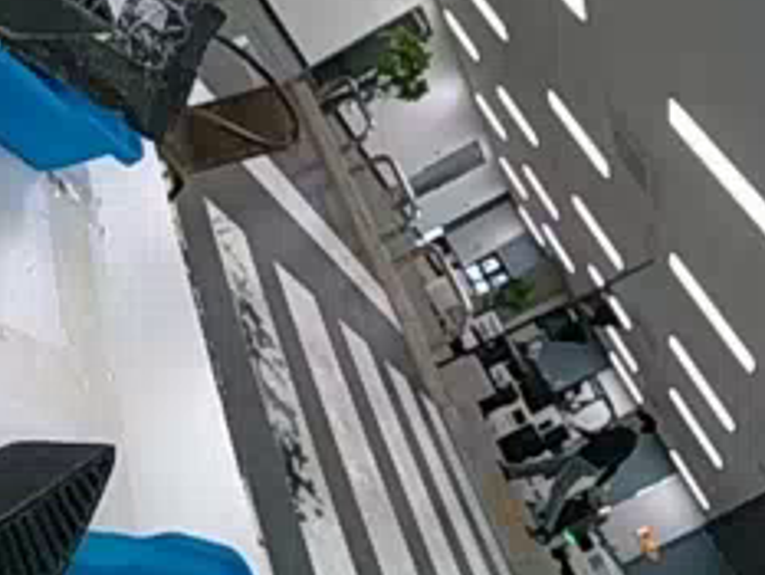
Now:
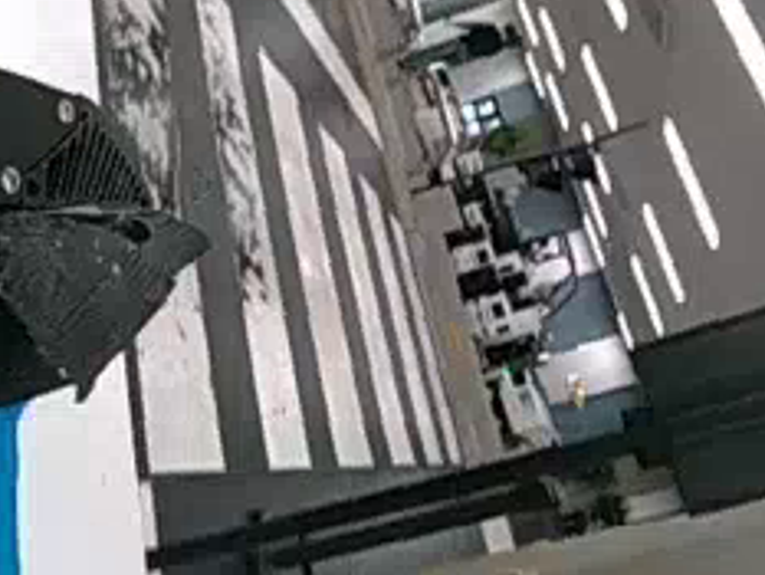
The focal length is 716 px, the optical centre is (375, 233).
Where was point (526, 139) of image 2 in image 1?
[535, 288]
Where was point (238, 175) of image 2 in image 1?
[276, 393]
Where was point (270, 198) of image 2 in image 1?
[309, 410]
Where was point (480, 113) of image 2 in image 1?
[486, 271]
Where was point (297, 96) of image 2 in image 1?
[315, 300]
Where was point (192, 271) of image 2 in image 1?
[248, 503]
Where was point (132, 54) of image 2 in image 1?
hidden
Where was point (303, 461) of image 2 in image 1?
out of view
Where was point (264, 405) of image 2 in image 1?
out of view
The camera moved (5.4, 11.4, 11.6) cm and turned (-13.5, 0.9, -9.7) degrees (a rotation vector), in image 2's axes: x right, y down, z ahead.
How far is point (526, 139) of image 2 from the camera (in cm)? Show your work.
Match in image 1: (535, 288)
Lens distortion: small
Without the rotation = (535, 288) rotated by (13.5, -0.9, 9.7) degrees = (527, 145)
Parallax in y = 145 - 139 = 6 px, too small to triangulate
Estimated depth ≈ 849.8 cm
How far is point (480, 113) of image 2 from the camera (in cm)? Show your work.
Match in image 1: (486, 271)
Lens distortion: small
Without the rotation = (486, 271) rotated by (13.5, -0.9, 9.7) degrees = (482, 119)
Parallax in y = 119 - 113 = 6 px, too small to triangulate
Estimated depth ≈ 864.4 cm
